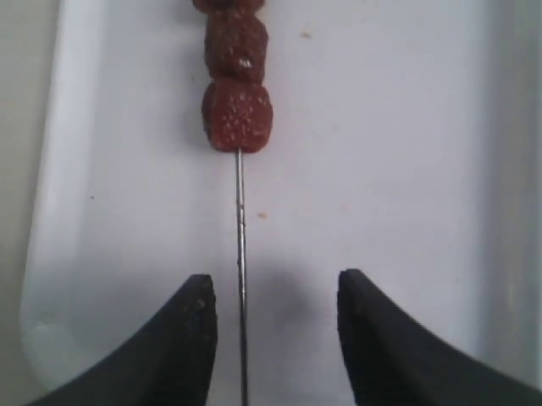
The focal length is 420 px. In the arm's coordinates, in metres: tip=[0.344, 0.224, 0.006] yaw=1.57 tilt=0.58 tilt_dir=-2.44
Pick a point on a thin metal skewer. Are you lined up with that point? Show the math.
Thin metal skewer: pixel (240, 172)
Where the gripper would land: (301, 290)
Gap right in the image ≈ -0.021 m
Gap up in the image ≈ 0.040 m
Image right, in the arm's axes = (cos(yaw), sin(yaw)) = (cos(1.57), sin(1.57)) = (0.001, 1.000)
Image up, in the arm's axes = (-sin(yaw), cos(yaw)) = (-1.000, 0.001)
Move = gap right × image right + gap up × image up = -0.021 × (0.001, 1.000) + 0.040 × (-1.000, 0.001) = (-0.040, -0.021) m
Target = tip + move = (0.344, 0.224) + (-0.040, -0.021) = (0.304, 0.203) m
Distance to move = √((-0.040)² + (-0.021)²) = 0.045 m
Lined up (within 0.02 m)? 0.045 ≥ 0.02, so no
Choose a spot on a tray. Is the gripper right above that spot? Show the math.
Tray: pixel (394, 172)
Where the gripper would land: (301, 290)
Gap right in the image ≈ 0.031 m
Gap up in the image ≈ 0.040 m
Image right, in the arm's axes = (cos(yaw), sin(yaw)) = (cos(1.57), sin(1.57)) = (0.001, 1.000)
Image up, in the arm's axes = (-sin(yaw), cos(yaw)) = (-1.000, 0.001)
Move = gap right × image right + gap up × image up = 0.031 × (0.001, 1.000) + 0.040 × (-1.000, 0.001) = (-0.040, 0.031) m
Target = tip + move = (0.344, 0.224) + (-0.040, 0.031) = (0.304, 0.255) m
Distance to move = √((-0.040)² + 0.031²) = 0.051 m
Lined up (within 0.02 m)? 0.051 ≥ 0.02, so no
